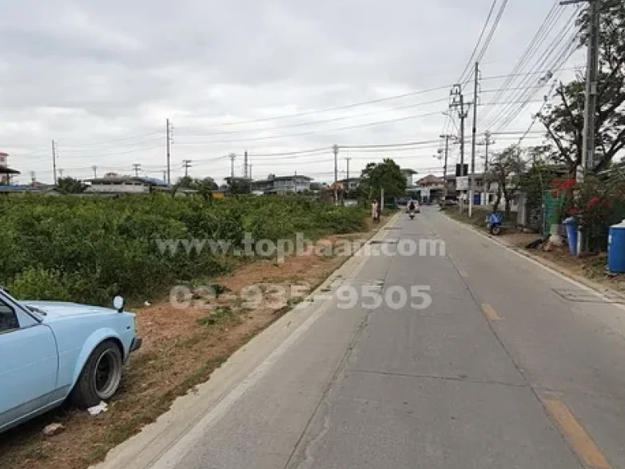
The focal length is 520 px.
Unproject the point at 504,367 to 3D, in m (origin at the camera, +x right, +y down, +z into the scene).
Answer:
(2.21, 1.53, 6.01)

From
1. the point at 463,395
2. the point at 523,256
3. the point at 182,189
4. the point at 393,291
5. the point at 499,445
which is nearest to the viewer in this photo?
the point at 499,445

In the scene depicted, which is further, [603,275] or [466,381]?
[603,275]

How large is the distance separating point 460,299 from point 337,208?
2829 cm

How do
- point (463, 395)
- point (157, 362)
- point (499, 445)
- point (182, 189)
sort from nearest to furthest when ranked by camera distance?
1. point (499, 445)
2. point (463, 395)
3. point (157, 362)
4. point (182, 189)

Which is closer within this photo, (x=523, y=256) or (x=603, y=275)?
(x=603, y=275)

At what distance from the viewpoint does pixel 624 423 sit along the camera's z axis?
458cm

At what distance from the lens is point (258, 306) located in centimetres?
946

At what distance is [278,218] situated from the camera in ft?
82.6

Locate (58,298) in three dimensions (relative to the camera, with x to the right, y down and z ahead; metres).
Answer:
(-3.75, 0.94, 7.57)

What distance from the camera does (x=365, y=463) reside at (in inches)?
149

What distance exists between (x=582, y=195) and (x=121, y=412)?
53.6ft

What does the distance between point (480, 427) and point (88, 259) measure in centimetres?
767

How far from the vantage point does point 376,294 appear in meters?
10.9

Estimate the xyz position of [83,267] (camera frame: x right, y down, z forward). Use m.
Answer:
(-4.22, 0.60, 9.46)

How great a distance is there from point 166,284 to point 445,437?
26.1ft

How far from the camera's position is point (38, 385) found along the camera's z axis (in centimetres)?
394

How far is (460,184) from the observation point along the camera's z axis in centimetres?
6825

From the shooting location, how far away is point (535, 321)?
8519 millimetres

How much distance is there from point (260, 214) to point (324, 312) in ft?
48.7

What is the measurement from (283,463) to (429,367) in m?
2.72

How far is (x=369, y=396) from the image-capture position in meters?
5.07

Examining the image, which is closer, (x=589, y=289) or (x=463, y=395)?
(x=463, y=395)
